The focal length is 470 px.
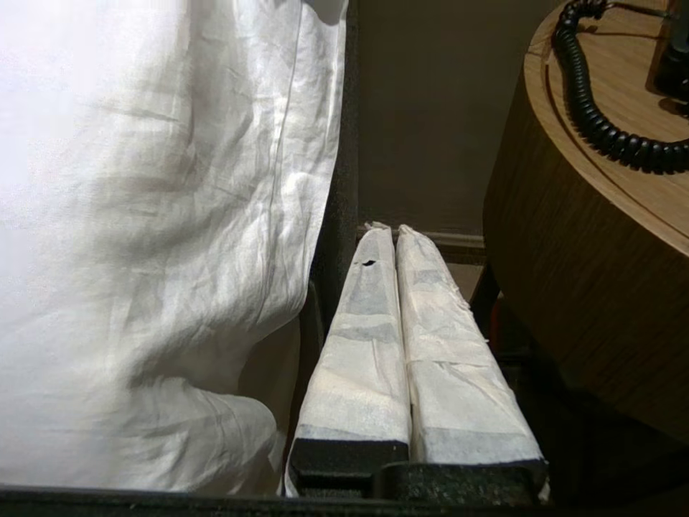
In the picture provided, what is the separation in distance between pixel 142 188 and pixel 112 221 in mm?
21

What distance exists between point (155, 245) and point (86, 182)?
0.121 ft

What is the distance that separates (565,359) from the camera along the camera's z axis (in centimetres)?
35.3

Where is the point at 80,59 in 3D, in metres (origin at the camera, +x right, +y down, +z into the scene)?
(-0.117, -0.089, 0.211)

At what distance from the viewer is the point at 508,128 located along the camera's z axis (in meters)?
0.372

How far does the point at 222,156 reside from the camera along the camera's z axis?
261mm

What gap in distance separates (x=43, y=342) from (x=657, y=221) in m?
0.294

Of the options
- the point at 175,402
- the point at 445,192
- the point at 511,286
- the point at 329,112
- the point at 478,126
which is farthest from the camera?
the point at 445,192

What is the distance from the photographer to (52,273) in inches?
6.95

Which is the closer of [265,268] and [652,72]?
[265,268]

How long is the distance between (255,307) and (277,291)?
0.022 m

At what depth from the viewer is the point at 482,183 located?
822 millimetres

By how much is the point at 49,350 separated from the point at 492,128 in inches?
27.08

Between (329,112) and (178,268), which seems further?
(329,112)

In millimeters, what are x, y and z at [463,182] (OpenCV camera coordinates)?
(212, -135, 824)

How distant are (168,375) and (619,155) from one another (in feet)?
0.919

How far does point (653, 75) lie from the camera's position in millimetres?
335

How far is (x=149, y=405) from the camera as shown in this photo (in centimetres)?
18.8

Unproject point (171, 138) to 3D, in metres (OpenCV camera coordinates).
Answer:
(-0.080, -0.056, 0.220)

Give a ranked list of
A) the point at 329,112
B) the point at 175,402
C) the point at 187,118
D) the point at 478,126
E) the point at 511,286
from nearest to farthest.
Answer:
the point at 175,402 → the point at 187,118 → the point at 329,112 → the point at 511,286 → the point at 478,126

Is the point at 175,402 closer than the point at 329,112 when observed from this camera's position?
Yes

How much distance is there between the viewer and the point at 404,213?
36.09 inches

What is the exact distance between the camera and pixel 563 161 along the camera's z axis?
0.935 ft
